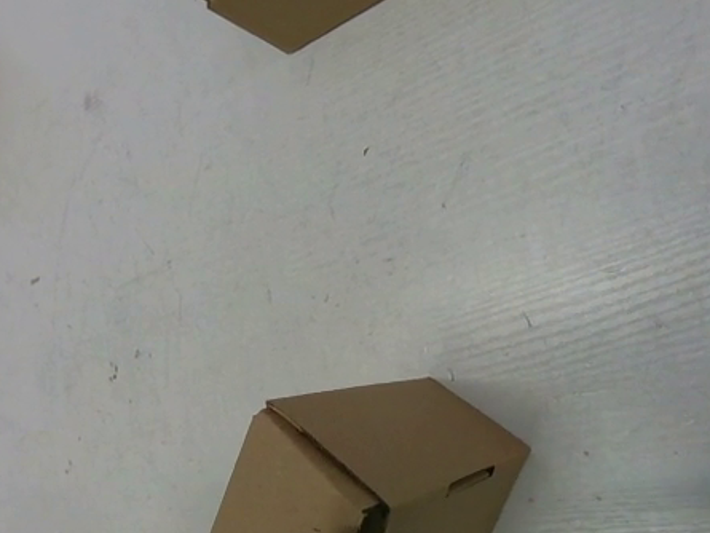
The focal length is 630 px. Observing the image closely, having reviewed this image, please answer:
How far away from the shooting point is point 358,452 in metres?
0.16

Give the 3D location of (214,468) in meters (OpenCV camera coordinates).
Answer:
(-0.071, 0.103, 0.321)

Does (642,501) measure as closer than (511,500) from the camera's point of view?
Yes

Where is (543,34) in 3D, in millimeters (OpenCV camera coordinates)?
(69, -85, 229)

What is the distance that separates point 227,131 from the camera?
1.083 ft

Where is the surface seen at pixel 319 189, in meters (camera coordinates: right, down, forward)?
(-0.016, -0.035, 0.289)

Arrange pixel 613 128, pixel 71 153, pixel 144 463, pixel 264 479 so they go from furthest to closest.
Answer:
pixel 71 153 > pixel 144 463 > pixel 613 128 > pixel 264 479

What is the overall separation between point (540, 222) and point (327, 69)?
12.7 centimetres

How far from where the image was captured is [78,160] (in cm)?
41.5

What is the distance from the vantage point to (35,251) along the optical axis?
441 mm

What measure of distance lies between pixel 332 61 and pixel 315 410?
0.18 metres

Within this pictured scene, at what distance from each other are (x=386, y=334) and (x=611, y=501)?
0.350 ft

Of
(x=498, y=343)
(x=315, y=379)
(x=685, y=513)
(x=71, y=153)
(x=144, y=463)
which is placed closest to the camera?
(x=685, y=513)

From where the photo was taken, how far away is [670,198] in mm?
198

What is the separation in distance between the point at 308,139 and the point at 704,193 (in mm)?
171

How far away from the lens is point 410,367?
0.25 m

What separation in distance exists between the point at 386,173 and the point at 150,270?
165 millimetres

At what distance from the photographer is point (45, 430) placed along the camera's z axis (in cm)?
42.2

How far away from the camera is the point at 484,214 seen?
23.8 cm

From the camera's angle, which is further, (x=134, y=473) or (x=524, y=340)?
(x=134, y=473)

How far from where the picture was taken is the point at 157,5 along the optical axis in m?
0.37

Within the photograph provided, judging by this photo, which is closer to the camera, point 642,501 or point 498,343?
point 642,501

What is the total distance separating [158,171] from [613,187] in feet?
0.83
